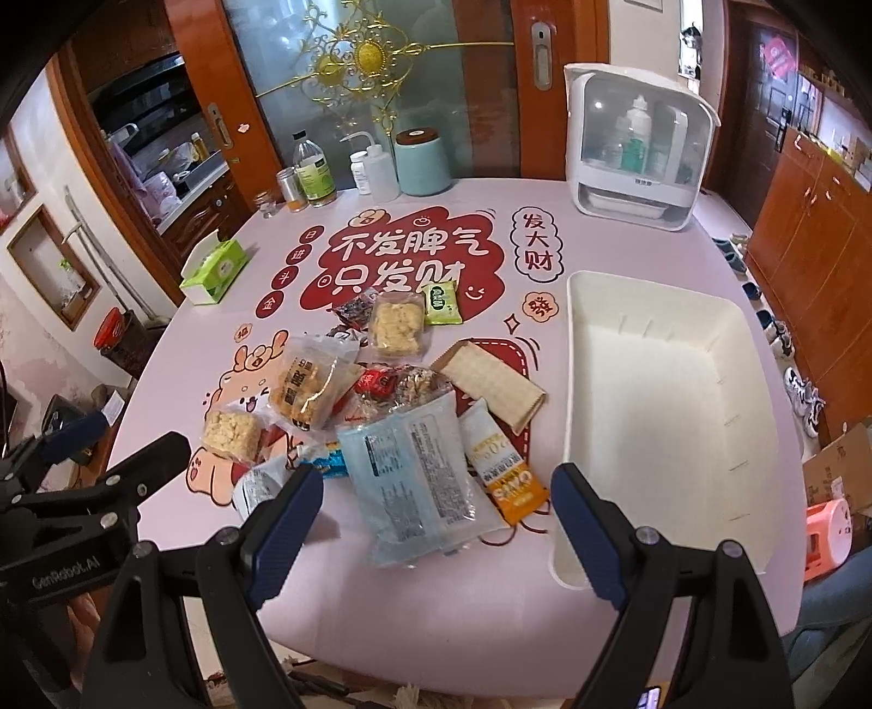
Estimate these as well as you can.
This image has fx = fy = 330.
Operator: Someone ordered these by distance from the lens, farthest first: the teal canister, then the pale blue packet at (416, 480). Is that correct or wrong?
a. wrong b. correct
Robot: b
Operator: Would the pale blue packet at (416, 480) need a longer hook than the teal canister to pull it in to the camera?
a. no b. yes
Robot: a
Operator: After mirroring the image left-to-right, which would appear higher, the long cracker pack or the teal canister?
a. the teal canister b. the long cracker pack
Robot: a
